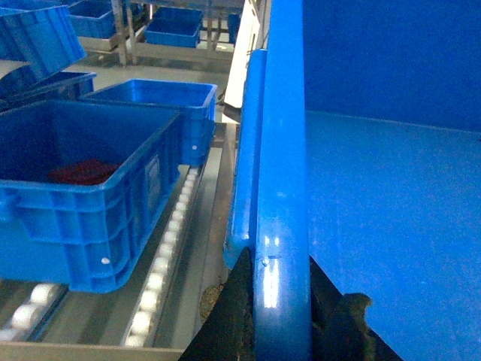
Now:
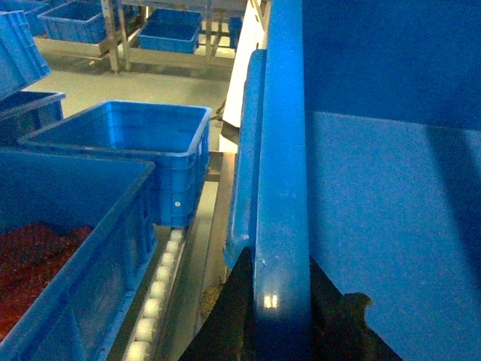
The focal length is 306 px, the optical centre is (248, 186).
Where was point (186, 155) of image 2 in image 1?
[201, 107]
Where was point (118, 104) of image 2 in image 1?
[139, 82]
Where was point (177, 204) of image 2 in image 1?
[194, 147]
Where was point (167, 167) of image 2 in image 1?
[187, 117]
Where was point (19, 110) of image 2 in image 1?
[64, 83]
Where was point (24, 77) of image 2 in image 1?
[68, 57]
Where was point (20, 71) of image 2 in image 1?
[66, 52]
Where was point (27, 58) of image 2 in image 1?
[70, 42]
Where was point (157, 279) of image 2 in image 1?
[181, 194]
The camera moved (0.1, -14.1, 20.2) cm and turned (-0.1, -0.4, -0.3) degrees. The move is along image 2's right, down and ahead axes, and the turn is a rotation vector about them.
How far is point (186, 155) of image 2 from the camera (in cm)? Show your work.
Same point in image 1: (201, 107)
Lens distortion: small
Without the rotation = (201, 107) rotated by (0.1, 0.4, 0.3) degrees = (204, 106)
Disparity in y = 106 − 155 = -49 px
Pixels from centre = 106 − 186 = -80 px
Depth = (focal length × move down − pixels from centre × move ahead) ÷ disparity = (306 × (-14.1) − (-80) × 20.2) ÷ (-49) = (-4314.6 − (-1616)) ÷ (-49) = -2698.6 ÷ (-49) = 55.1 cm
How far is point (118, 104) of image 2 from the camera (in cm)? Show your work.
Same point in image 1: (139, 82)
Lens distortion: small
Without the rotation = (139, 82) rotated by (0.1, 0.4, 0.3) degrees = (142, 81)
Disparity in x = 142 − 118 = 24 px
Pixels from centre = 142 − 248 = -106 px
Depth = (focal length × move right − pixels from centre × move ahead) ÷ disparity = (306 × 0.1 − (-106) × 20.2) ÷ 24 = (30.6 − (-2141.2)) ÷ 24 = 2171.8 ÷ 24 = 90.5 cm
